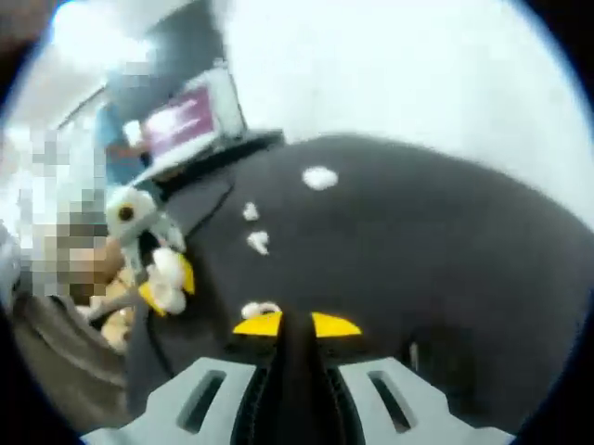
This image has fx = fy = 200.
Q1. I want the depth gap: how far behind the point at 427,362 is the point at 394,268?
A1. Approx. 8.1 cm.

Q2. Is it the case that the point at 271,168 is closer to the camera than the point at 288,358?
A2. No.

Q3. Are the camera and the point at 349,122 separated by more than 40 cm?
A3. Yes.

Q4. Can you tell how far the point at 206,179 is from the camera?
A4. Approx. 59.4 cm.

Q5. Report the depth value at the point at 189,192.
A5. Approx. 52.5 cm.

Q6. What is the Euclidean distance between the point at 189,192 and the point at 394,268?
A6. Approx. 56.8 cm.

